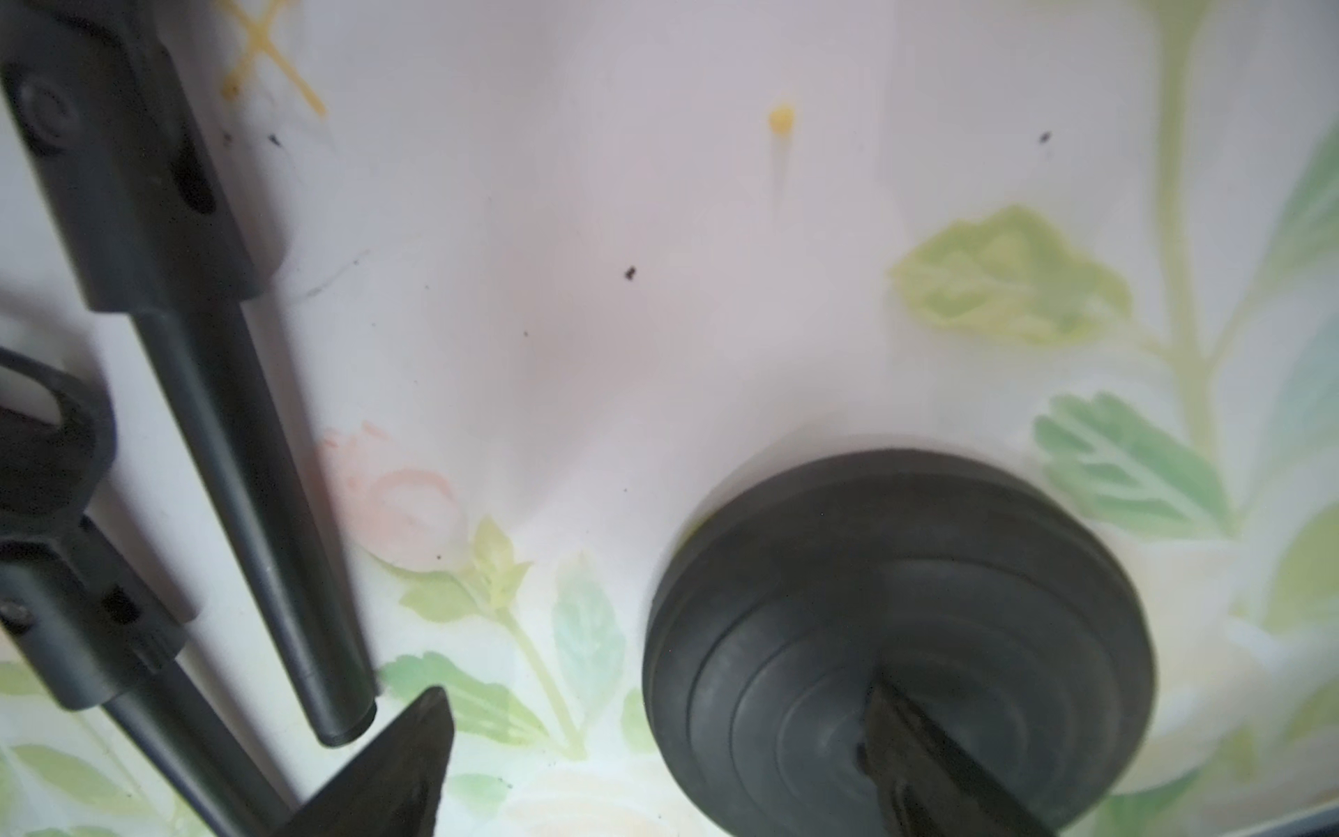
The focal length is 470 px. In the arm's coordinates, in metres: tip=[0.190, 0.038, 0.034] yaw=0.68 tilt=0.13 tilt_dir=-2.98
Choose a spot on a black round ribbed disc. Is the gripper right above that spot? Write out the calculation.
Black round ribbed disc: pixel (899, 562)
Spot straight below the gripper: (666, 654)
Error right in the picture ≈ 0.045 m
Error up in the picture ≈ 0.028 m
Picture right, in the arm's axes = (cos(yaw), sin(yaw)) = (cos(0.68), sin(0.68)) = (0.778, 0.629)
Picture up, in the arm's axes = (-sin(yaw), cos(yaw)) = (-0.629, 0.778)
Move = error right · picture right + error up · picture up = 0.045 · (0.778, 0.629) + 0.028 · (-0.629, 0.778) = (0.017, 0.050) m
Target = tip + move = (0.190, 0.038) + (0.017, 0.050) = (0.207, 0.088) m
Distance to move = √(0.017² + 0.050²) = 0.053 m
Lined up (within 0.02 m)? 0.053 ≥ 0.02, so no
